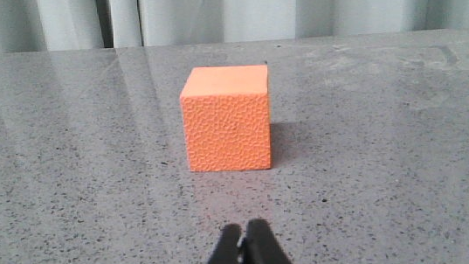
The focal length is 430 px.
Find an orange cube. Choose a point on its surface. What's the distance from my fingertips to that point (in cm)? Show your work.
Where the fingertips would meet: pixel (254, 254), depth: about 11.7 cm
Orange cube: pixel (224, 99), depth: about 29.0 cm
Ahead = object depth - fingertip depth = 29.0 - 11.7 = 17.3 cm
Right of the fingertips: about -1.6 cm
Down from the fingertips: about -5.7 cm
Total distance = sqrt(ahead^2 + right^2 + down^2) = sqrt(17.3^2 + (-1.6)^2 + (-5.7)^2) = 18.3 cm
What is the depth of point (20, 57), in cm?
63.4
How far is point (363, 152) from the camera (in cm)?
32.8
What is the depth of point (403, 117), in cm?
37.9
